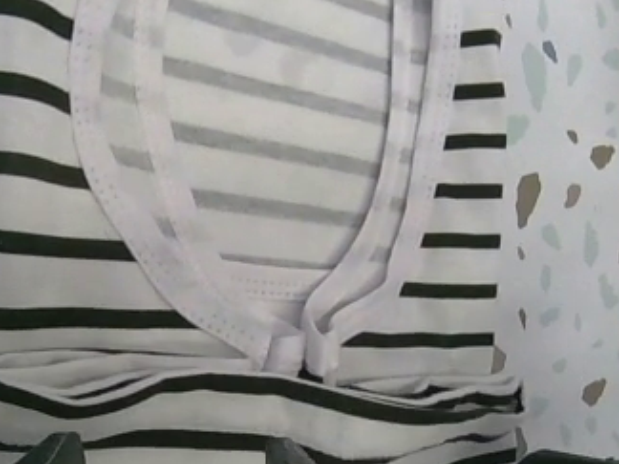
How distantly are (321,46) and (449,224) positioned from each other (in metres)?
0.082

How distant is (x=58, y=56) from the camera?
0.638 feet

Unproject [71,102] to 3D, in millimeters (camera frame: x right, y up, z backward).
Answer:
(-63, 34, -197)

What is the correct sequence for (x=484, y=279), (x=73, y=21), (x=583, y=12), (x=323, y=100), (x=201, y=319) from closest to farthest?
(x=73, y=21) → (x=201, y=319) → (x=323, y=100) → (x=484, y=279) → (x=583, y=12)

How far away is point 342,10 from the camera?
263mm

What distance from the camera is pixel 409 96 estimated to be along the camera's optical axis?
0.281 meters

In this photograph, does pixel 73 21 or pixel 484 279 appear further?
pixel 484 279

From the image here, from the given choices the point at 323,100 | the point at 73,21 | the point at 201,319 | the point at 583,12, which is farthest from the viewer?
the point at 583,12

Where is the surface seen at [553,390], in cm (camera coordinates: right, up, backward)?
(10.5, -6.9, -33.2)

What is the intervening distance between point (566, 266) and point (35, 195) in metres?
0.238

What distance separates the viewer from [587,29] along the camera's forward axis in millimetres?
355

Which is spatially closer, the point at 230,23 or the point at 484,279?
the point at 230,23

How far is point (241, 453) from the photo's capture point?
0.699 ft

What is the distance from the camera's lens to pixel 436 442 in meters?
0.262

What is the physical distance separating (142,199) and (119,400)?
0.193 ft

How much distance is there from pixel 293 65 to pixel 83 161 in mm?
81

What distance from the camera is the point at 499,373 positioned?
30.6 centimetres

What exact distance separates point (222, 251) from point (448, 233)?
0.099 m

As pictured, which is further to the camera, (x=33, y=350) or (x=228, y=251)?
(x=228, y=251)

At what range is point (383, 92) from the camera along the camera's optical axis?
0.896 feet

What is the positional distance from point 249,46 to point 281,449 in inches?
5.72

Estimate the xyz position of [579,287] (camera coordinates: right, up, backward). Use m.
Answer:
(0.119, -0.026, -0.346)

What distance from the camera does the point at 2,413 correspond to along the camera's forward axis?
0.535ft
